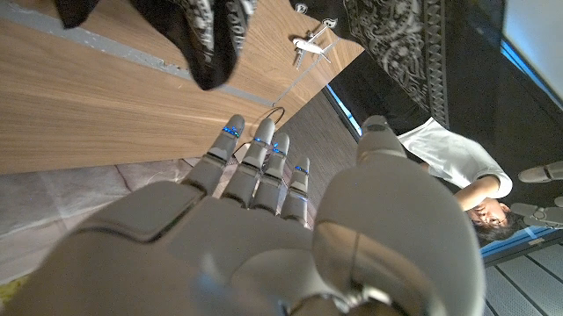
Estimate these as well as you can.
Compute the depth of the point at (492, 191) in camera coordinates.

1042mm.

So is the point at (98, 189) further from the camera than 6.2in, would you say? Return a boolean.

True

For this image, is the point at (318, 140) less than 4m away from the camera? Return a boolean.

True

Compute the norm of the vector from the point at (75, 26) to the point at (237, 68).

243mm.

